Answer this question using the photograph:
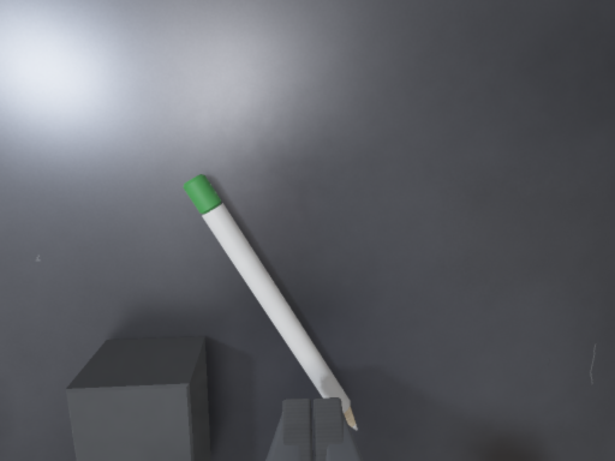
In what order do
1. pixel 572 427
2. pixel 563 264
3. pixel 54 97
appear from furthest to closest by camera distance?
pixel 572 427
pixel 563 264
pixel 54 97

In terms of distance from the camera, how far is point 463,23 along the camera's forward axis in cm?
12.8

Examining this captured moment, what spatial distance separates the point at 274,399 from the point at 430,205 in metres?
0.103

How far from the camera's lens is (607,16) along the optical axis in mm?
132

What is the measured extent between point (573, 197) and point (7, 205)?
0.213 metres

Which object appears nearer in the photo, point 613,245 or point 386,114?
point 386,114

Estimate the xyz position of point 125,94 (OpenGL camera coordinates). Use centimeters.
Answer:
(-6.1, 4.6, -12.2)

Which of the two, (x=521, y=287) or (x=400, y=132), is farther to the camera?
(x=521, y=287)

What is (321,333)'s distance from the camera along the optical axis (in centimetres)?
15.0

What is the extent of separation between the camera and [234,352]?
0.148m

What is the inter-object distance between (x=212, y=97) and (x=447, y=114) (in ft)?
0.279

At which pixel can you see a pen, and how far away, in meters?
(264, 289), 0.134 meters

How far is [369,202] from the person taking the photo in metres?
0.140

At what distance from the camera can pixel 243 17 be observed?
12.1cm

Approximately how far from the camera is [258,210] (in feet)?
0.446

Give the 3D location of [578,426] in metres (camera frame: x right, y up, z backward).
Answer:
(0.130, -0.094, -0.176)

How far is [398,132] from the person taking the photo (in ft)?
0.441

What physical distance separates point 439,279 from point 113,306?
0.422ft
